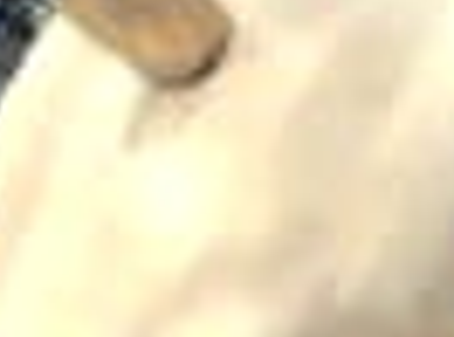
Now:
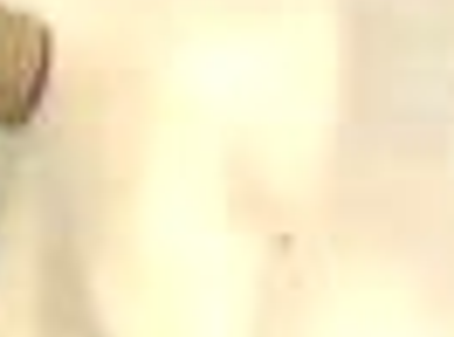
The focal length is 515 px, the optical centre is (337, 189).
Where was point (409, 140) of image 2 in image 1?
out of view
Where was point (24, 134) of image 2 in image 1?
[169, 97]
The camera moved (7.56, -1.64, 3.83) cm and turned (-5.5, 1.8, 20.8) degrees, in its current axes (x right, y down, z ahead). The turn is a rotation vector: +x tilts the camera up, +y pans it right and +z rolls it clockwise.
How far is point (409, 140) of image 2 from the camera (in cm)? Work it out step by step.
Match in image 1: out of view, so can't triangulate
Depth by eye ≈ 22.9 cm
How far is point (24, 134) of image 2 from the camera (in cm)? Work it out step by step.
Match in image 1: (169, 97)
Lens distortion: too large to triangulate
Depth by eye ≈ 40.1 cm
